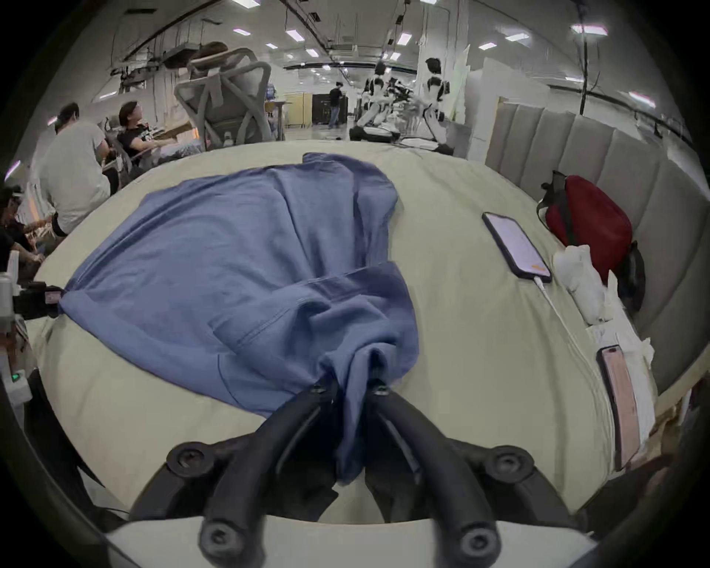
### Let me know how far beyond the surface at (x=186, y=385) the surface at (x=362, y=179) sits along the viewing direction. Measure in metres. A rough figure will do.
Close to 0.24 m.

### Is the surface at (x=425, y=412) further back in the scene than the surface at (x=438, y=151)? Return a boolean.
false

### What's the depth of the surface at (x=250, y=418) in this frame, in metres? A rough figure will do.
That's 0.10 m.

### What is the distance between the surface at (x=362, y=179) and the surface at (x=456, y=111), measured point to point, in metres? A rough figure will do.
3.30 m

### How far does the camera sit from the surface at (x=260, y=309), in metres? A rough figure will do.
About 0.13 m from the camera.

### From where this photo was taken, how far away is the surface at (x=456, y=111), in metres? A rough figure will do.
Its depth is about 2.15 m.

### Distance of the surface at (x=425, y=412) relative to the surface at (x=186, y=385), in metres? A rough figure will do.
Roughly 0.17 m.

